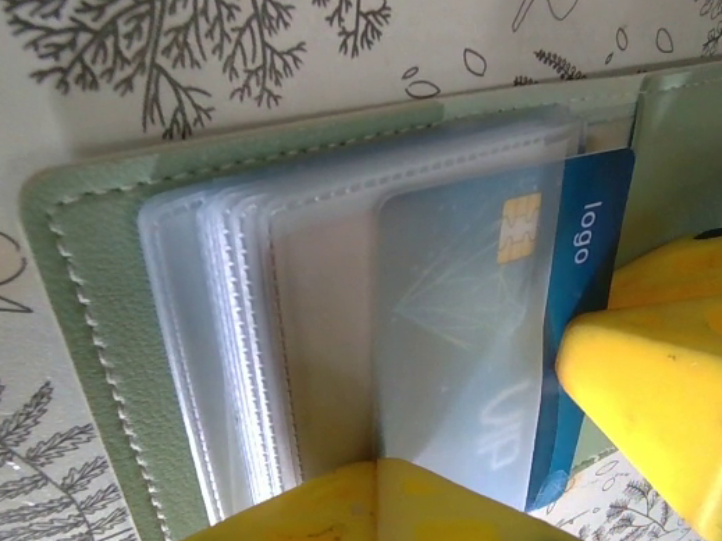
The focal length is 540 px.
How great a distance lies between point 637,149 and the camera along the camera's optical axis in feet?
0.351

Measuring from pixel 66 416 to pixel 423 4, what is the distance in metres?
0.076

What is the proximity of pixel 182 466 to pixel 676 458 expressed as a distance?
0.079 m

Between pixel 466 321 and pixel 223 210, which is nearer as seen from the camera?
pixel 223 210

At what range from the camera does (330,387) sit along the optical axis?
0.081 m

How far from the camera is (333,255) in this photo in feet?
0.238

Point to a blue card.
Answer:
(589,305)

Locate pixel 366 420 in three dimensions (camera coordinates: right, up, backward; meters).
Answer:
(0.001, -0.025, -0.088)

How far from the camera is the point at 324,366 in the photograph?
0.079 meters

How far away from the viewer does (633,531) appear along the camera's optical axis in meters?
0.219

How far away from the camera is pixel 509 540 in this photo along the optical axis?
0.064m

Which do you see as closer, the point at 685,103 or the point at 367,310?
the point at 367,310

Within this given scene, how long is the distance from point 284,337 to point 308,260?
0.011 m

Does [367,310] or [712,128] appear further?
[712,128]

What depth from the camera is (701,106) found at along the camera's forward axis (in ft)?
0.373

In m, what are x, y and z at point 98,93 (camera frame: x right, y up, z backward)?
(-0.030, 0.020, -0.062)

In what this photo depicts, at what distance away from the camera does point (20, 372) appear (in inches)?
2.72

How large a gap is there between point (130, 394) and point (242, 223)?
0.031 meters
